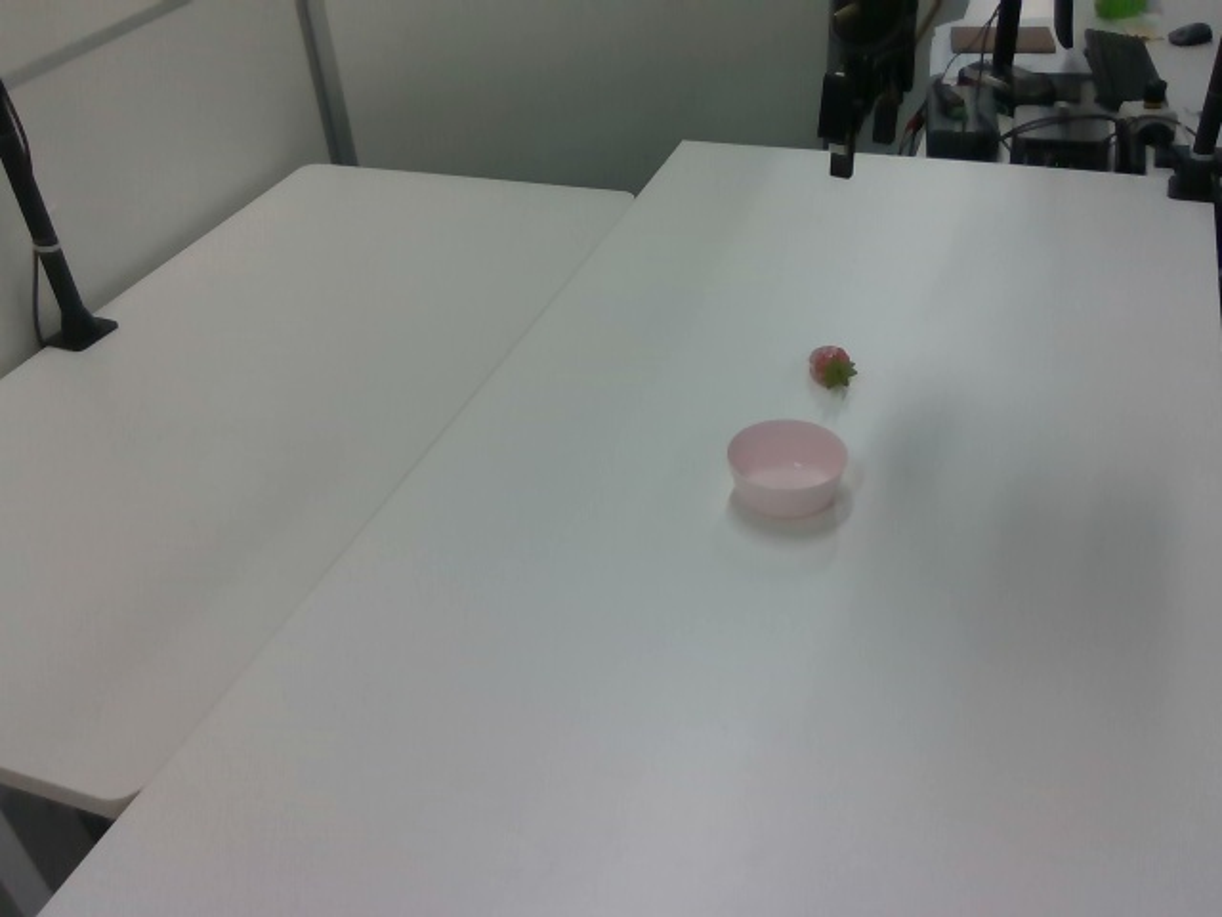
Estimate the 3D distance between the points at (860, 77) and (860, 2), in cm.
6.3
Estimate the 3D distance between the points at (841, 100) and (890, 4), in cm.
8.8
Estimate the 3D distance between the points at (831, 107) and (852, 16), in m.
0.079
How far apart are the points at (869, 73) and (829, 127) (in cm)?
5.8
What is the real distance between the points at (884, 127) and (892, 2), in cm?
15.9
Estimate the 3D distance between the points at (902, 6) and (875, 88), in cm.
7.5
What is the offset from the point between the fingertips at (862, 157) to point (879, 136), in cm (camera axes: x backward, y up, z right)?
-2.5, 2.8, 2.3
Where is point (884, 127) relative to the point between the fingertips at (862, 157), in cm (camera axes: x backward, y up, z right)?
-1.6, 3.4, 2.6
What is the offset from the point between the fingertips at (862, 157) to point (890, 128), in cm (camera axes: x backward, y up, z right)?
-1.4, 3.2, 3.1
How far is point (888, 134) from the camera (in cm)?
115.7
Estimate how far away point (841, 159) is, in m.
1.089
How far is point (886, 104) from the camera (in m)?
1.142
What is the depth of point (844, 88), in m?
1.034
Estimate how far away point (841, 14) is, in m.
1.038
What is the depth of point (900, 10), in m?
1.019
